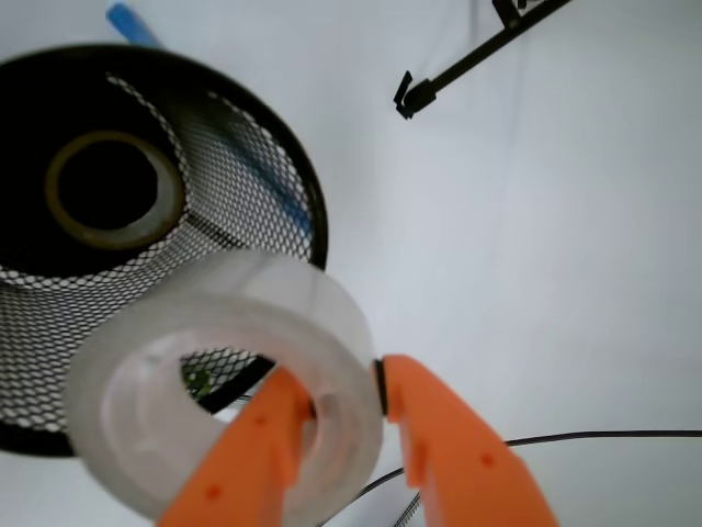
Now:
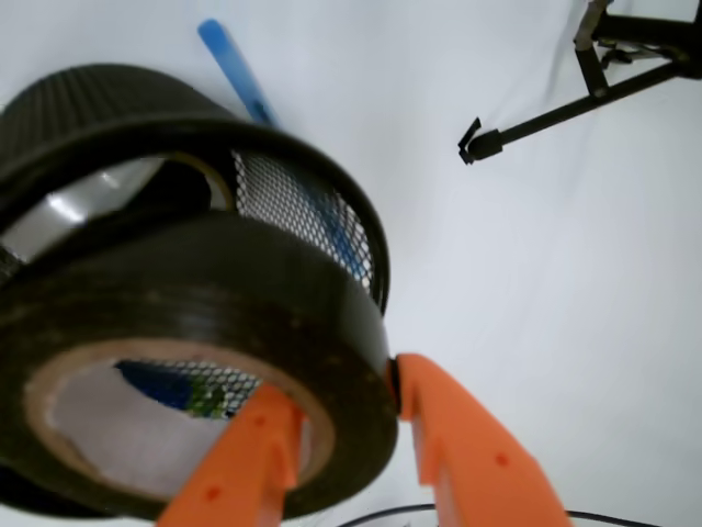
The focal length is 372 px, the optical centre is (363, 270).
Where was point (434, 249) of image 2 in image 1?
[393, 208]
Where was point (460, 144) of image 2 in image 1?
[395, 99]
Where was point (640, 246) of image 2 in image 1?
[587, 172]
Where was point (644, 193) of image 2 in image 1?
[582, 120]
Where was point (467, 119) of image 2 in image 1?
[398, 74]
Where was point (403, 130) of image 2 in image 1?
[335, 91]
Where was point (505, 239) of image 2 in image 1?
[461, 189]
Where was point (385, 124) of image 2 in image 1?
[316, 87]
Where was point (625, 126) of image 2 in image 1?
[552, 58]
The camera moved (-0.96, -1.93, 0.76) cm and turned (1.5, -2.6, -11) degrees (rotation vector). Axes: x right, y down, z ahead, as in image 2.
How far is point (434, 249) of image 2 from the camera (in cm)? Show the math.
Same point in image 1: (393, 208)
Lens distortion: small
Without the rotation = (393, 208) rotated by (-1.5, 2.6, 11) degrees = (420, 226)
Disparity in y = 226 − 249 = -23 px
Pixels from centre = 226 − 270 = -44 px
Depth = (focal length × move down − pixels from centre × move ahead) ÷ disparity = (372 × (-1.93) − (-44) × 0.76) ÷ (-23) = (-717.96 − (-33.44)) ÷ (-23) = -684.52 ÷ (-23) = 29.8 cm
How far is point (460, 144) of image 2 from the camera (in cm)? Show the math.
Same point in image 1: (395, 99)
Lens distortion: small
Without the rotation = (395, 99) rotated by (-1.5, 2.6, 11) degrees = (443, 120)
Disparity in y = 120 − 144 = -24 px
Pixels from centre = 120 − 270 = -150 px
Depth = (focal length × move down − pixels from centre × move ahead) ÷ disparity = (372 × (-1.93) − (-150) × 0.76) ÷ (-24) = (-717.96 − (-114)) ÷ (-24) = -603.96 ÷ (-24) = 25.2 cm
